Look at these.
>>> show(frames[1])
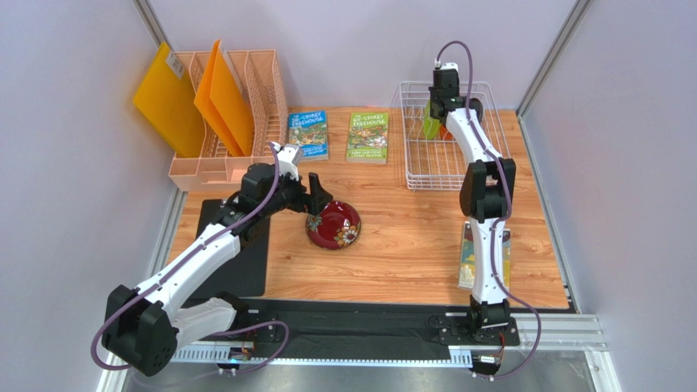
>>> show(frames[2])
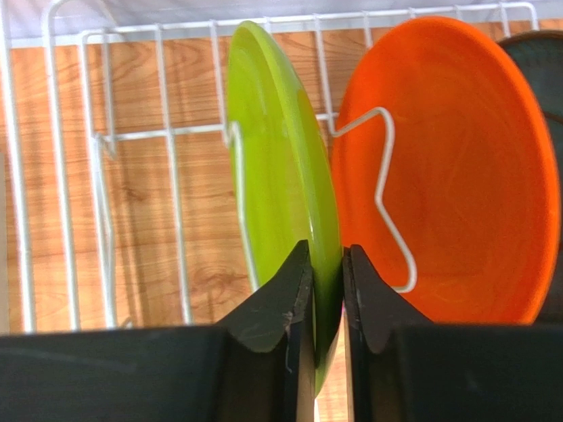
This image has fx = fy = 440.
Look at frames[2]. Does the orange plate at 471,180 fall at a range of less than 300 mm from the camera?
Yes
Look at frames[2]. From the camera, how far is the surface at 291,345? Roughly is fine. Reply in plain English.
Its depth is about 79 mm.
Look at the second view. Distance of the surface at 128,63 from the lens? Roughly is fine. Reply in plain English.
About 259 mm from the camera.
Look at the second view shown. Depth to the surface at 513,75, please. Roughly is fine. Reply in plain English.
129 mm, roughly.
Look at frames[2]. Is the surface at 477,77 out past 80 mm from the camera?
Yes
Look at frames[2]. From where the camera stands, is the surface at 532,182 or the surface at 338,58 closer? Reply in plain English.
the surface at 532,182
